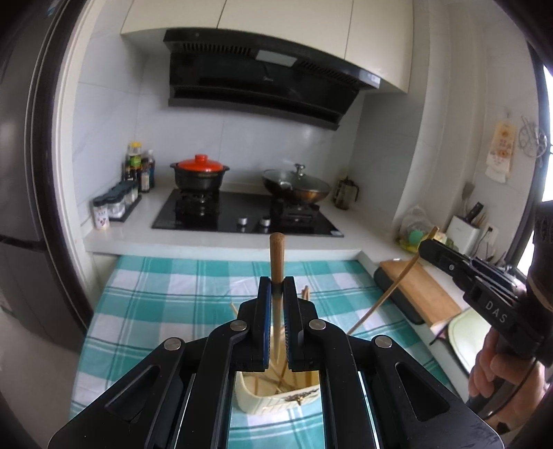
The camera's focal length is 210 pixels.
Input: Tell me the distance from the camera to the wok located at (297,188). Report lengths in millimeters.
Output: 809mm.
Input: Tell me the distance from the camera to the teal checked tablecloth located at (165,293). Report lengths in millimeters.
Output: 497mm.
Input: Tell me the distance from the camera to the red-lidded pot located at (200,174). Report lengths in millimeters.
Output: 751mm.
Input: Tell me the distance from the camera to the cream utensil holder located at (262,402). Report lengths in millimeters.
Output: 232mm.
